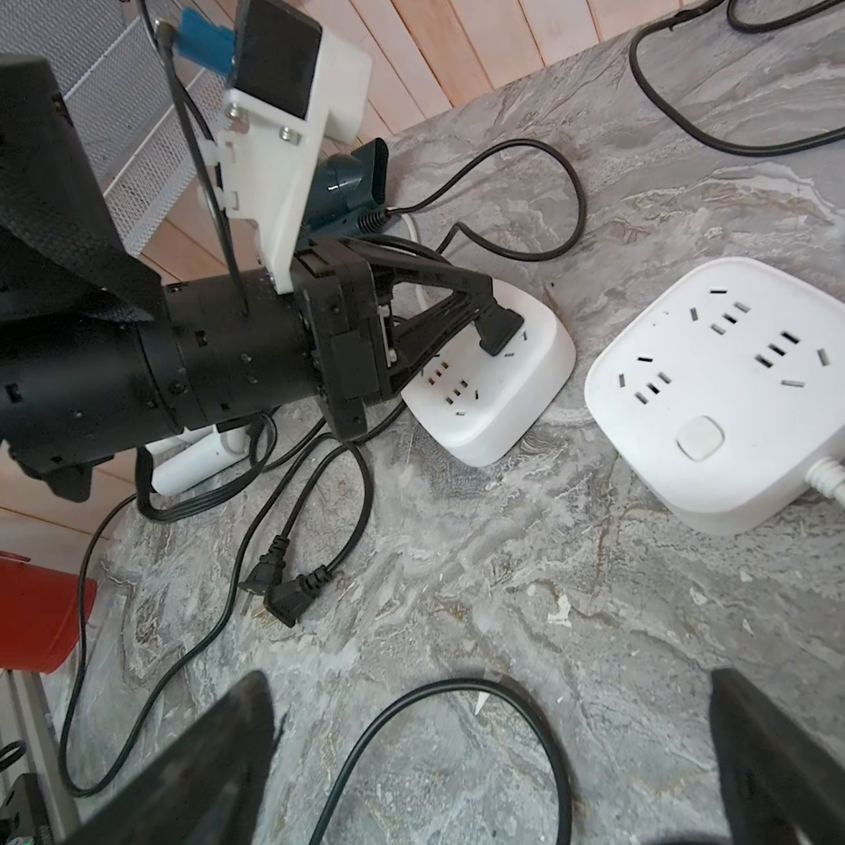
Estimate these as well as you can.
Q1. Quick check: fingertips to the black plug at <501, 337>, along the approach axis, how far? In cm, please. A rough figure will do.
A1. 20 centimetres ahead.

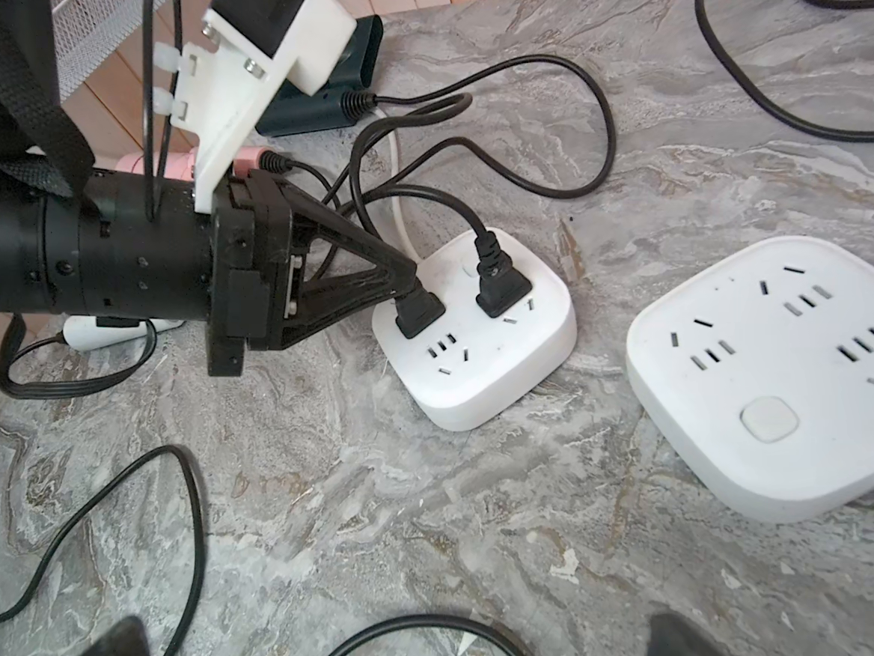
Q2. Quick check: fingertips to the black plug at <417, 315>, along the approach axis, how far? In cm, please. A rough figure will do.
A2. 20 centimetres ahead.

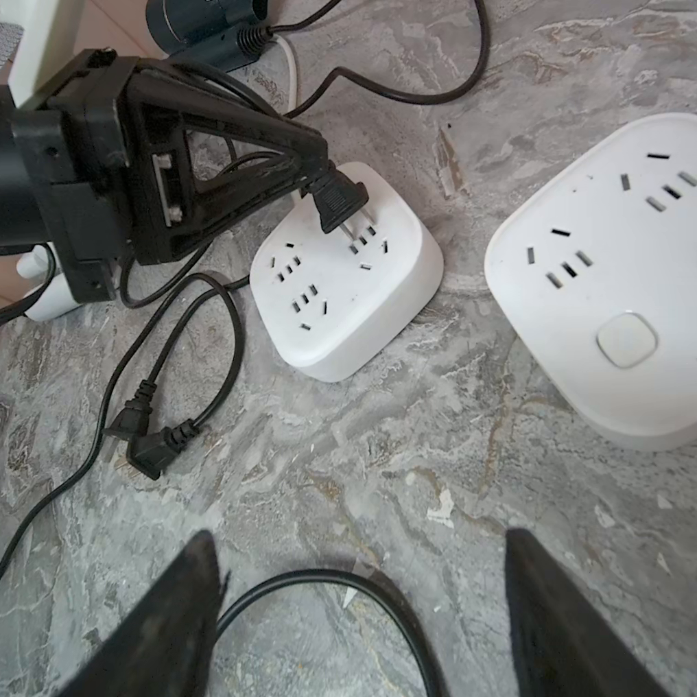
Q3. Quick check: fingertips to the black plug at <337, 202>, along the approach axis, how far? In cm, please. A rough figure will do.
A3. 16 centimetres ahead.

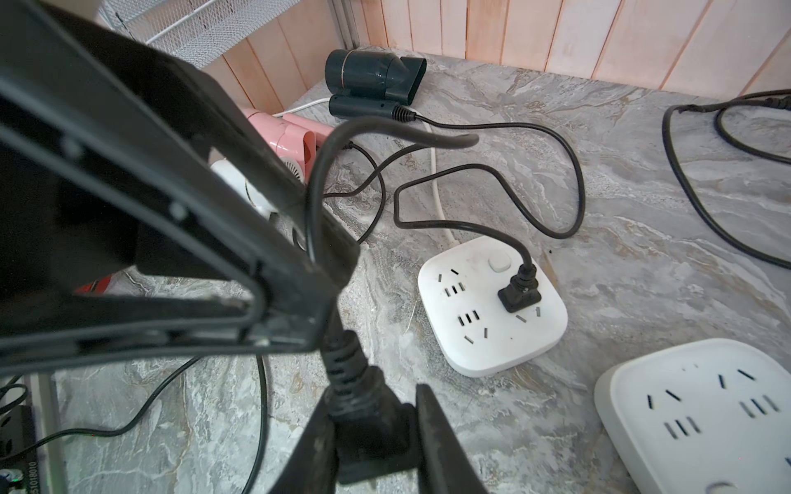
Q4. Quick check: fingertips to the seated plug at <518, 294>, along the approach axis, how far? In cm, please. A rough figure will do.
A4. 10 centimetres ahead.

